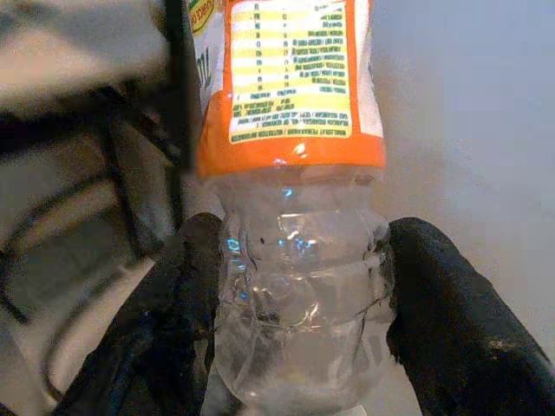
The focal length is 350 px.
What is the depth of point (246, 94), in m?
0.071
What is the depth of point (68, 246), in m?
0.876
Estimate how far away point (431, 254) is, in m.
0.074
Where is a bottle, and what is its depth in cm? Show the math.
Position in the image: (303, 316)
Edges: (219, 291), (391, 289)
Size in the image = sqrt((391 - 219)^2 + (291 - 289)^2) = 172 px
True size ≈ 4.0 cm
Depth = focal length * true size / size in the image = 350 * 4.0 / 172 = 8.1 cm
